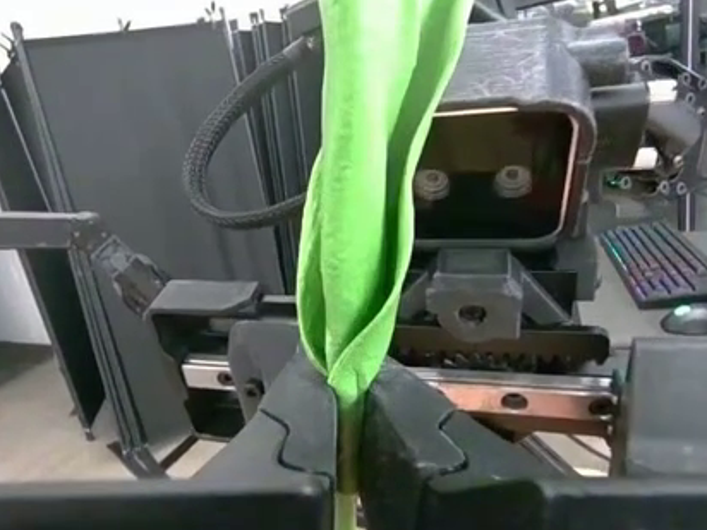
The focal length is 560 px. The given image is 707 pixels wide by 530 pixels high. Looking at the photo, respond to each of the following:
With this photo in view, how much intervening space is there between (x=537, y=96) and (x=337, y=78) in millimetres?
61

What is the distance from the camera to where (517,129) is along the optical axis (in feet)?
0.428

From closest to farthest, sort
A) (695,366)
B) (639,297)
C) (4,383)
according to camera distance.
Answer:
(695,366)
(639,297)
(4,383)

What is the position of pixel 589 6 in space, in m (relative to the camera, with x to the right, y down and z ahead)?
(1.285, -1.426, 3.183)

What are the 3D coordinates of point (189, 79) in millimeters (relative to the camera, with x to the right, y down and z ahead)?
(-683, -771, 2248)

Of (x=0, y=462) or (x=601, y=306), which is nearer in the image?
(x=601, y=306)

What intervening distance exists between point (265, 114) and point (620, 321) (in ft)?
6.271

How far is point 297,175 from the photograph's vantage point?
2683 mm

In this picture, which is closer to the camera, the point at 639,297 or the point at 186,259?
the point at 639,297

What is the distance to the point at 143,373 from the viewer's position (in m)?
2.299

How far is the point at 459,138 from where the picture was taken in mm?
134

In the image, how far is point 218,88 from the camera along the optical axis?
2336mm

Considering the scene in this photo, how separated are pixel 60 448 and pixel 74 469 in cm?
23.3

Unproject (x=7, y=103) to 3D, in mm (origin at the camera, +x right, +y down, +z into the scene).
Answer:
(-1481, -693, 2227)

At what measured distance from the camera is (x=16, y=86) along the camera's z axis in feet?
6.565

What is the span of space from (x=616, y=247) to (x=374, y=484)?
1.406 meters

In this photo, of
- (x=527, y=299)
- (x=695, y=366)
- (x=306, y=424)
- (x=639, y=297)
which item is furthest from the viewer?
(x=639, y=297)

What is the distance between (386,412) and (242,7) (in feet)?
9.598

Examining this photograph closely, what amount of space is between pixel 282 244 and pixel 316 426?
8.609 ft

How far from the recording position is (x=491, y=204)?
0.147 meters

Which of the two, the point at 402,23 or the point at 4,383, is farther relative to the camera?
the point at 4,383

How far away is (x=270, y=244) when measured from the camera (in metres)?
2.600

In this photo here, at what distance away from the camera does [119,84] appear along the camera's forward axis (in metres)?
2.060
